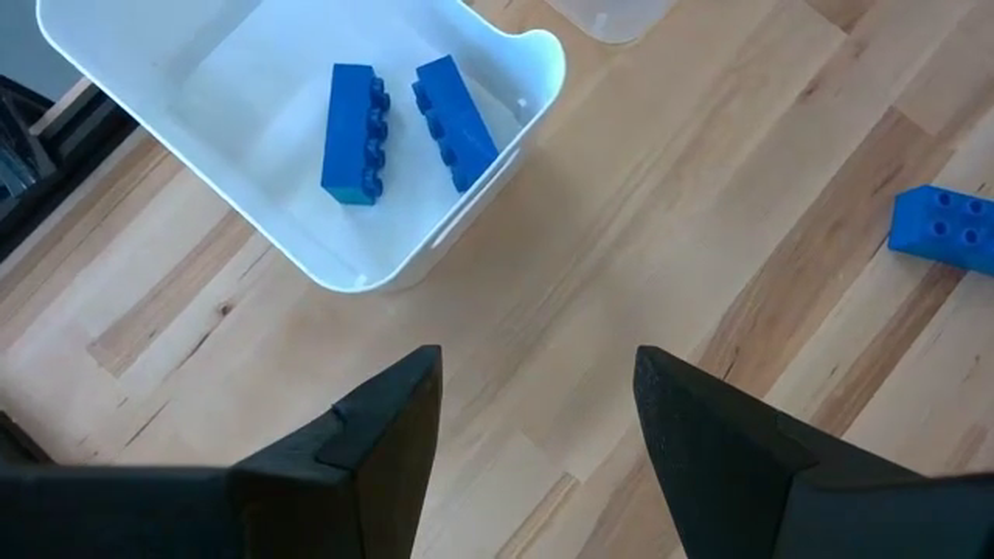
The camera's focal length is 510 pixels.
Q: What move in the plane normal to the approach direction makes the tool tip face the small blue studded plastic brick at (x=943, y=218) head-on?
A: 8.5 inches to the right; 0.0 inches up
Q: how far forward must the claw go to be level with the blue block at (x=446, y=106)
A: 6.6 inches
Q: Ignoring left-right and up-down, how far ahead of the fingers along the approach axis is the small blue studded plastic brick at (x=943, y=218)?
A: 6.1 inches
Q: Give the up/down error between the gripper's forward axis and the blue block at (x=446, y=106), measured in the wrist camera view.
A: 2.1 inches up
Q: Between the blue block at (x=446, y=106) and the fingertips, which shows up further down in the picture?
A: the fingertips
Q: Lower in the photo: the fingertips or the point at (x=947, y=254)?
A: the fingertips
